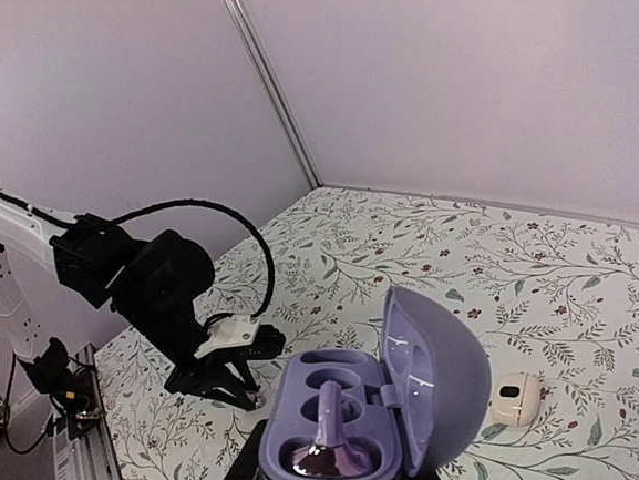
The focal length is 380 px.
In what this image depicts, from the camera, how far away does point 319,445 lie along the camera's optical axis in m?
0.062

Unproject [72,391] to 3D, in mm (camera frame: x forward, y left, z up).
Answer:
(532, 437, -267)

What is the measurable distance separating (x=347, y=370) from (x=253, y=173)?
2.991ft

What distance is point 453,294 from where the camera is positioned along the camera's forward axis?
1.545 ft

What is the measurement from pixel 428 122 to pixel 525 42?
246 millimetres

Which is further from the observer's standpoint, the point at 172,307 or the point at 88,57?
the point at 88,57

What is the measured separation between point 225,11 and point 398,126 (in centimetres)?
54.7

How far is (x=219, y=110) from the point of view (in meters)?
0.875

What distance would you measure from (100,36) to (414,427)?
0.930 m

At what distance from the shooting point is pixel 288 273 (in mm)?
686

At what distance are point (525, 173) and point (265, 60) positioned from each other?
0.686 metres

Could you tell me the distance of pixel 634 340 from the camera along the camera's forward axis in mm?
286

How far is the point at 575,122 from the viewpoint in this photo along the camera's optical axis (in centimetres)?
42.6

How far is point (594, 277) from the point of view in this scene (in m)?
0.378

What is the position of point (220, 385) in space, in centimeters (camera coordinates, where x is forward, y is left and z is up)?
(38.8, 10.9, -16.0)

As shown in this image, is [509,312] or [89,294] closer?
[89,294]

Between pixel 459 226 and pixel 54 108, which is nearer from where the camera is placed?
pixel 459 226

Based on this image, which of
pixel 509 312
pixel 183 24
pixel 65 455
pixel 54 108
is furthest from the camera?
pixel 183 24

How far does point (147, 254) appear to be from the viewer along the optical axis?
0.332 meters

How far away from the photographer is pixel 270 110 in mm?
953

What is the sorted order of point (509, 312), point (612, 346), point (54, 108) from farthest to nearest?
point (54, 108)
point (509, 312)
point (612, 346)

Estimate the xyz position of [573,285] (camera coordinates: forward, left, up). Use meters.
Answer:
(0.387, -0.309, -0.055)
